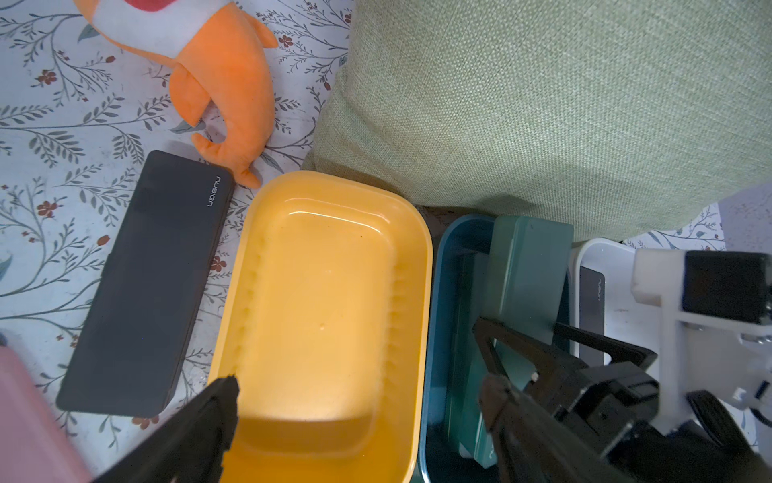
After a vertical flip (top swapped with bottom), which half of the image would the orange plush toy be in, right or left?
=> left
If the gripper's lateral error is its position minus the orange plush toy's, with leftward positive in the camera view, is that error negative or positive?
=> negative
